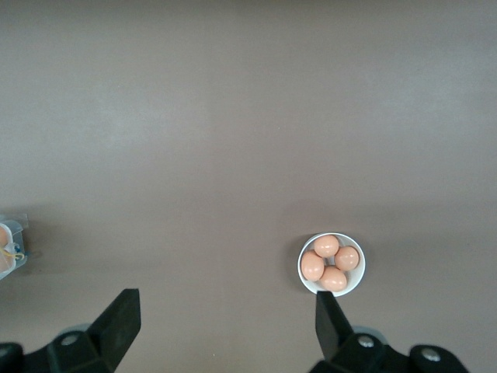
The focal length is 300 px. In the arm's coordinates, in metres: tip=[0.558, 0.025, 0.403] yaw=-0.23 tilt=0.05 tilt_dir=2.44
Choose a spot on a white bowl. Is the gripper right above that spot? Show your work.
White bowl: pixel (354, 276)
Spot straight below the gripper: (251, 199)
Gap right in the image ≈ 0.183 m
Gap up in the image ≈ -0.137 m
Image right, in the arm's axes = (cos(yaw), sin(yaw)) = (cos(-0.23), sin(-0.23)) = (0.974, -0.228)
Image up, in the arm's axes = (-sin(yaw), cos(yaw)) = (0.228, 0.974)
Move = gap right × image right + gap up × image up = 0.183 × (0.974, -0.228) + (-0.137) × (0.228, 0.974) = (0.147, -0.175) m
Goal = tip + move = (0.558, 0.025) + (0.147, -0.175) = (0.705, -0.150) m
Distance to move = √(0.147² + (-0.175)²) = 0.229 m
Lined up (within 0.02 m)? 0.229 ≥ 0.02, so no
